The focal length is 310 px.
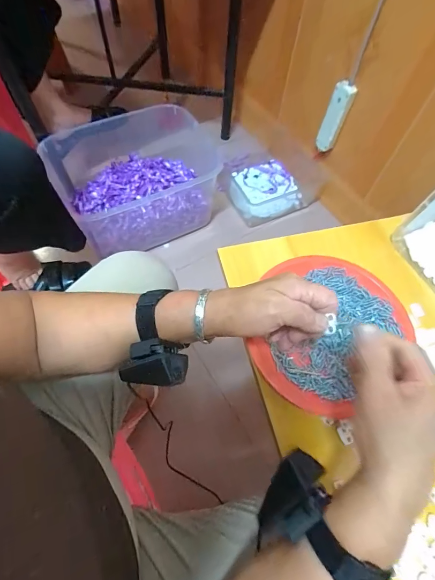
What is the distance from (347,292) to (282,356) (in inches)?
4.86

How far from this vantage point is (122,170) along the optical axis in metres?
1.003

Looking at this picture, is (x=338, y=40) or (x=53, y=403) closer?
(x=53, y=403)

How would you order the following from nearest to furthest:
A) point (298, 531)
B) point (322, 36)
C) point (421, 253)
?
1. point (298, 531)
2. point (421, 253)
3. point (322, 36)

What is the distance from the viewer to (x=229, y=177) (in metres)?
1.177

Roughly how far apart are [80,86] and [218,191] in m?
0.680

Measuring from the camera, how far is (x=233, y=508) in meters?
0.372

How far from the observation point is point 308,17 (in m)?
0.966

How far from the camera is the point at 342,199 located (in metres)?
1.126

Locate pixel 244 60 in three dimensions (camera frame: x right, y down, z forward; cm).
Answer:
(10.1, -85.6, 117.0)

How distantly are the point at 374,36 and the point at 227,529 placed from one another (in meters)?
1.004

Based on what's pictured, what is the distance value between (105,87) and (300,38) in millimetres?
717

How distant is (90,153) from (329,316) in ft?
3.896

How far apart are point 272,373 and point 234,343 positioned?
57.0 cm

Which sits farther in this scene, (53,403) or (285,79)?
(285,79)

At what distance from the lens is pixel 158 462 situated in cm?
78.2

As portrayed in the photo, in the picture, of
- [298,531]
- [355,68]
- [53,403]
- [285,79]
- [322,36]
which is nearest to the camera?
[298,531]

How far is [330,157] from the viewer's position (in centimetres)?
108.4

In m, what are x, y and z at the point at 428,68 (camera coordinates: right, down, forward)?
(0.465, -0.489, 0.693)

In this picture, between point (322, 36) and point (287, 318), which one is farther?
point (322, 36)

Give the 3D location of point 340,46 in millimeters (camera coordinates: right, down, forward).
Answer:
(402, -792, 1021)

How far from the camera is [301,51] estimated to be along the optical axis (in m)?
1.057

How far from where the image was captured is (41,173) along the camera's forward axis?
0.550m
